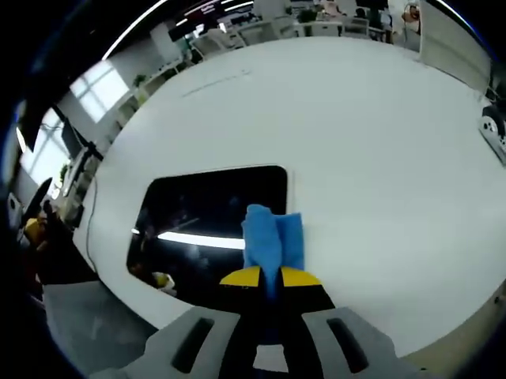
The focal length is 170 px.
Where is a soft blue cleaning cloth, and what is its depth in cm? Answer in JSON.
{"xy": [273, 237], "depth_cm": 11.0}
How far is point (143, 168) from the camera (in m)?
0.283
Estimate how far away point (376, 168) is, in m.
0.150
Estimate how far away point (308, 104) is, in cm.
23.2
